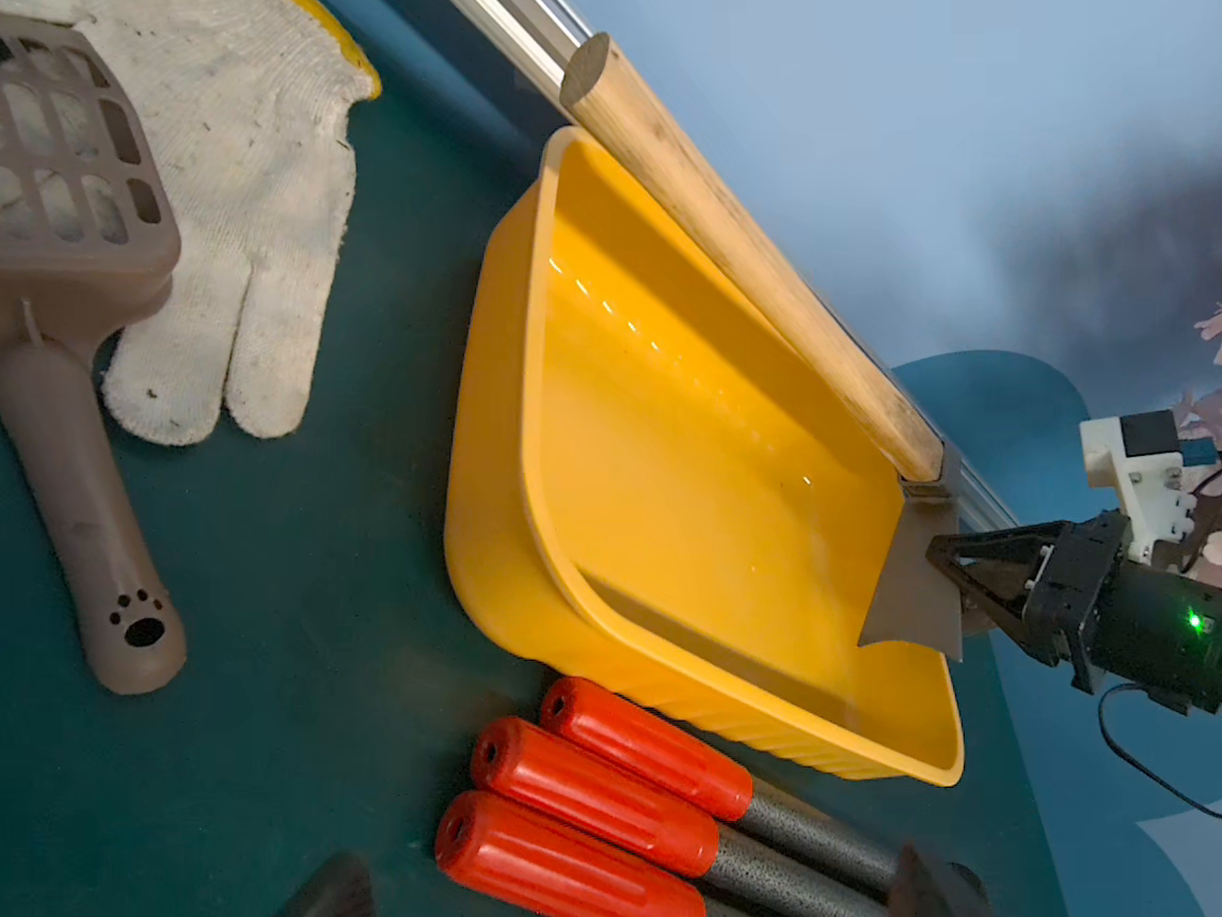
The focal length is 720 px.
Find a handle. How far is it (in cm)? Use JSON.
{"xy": [35, 376], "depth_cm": 18.0}
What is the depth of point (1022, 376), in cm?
59.3
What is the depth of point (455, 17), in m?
0.35
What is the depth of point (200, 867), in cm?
17.8
